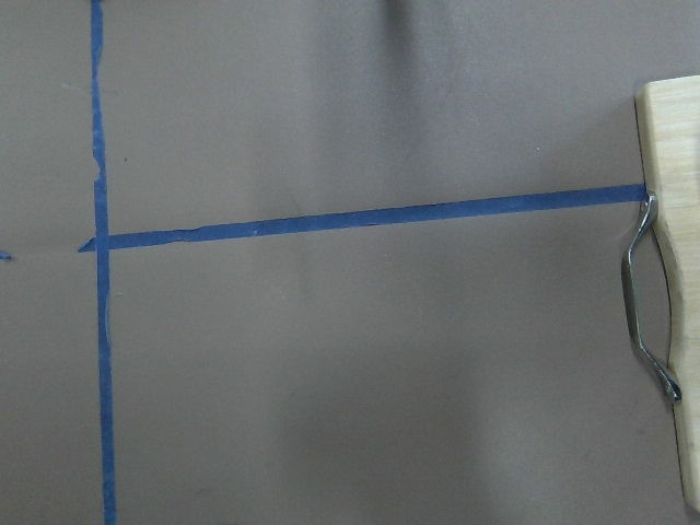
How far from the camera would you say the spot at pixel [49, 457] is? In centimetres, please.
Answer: 35.6
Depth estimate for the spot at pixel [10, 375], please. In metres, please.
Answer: 0.365
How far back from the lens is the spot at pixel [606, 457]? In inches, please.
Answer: 11.6
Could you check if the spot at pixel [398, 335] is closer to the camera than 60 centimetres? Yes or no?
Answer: yes
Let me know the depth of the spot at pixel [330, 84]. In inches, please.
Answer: 13.2
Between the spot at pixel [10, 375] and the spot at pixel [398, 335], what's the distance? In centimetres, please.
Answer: 28.3
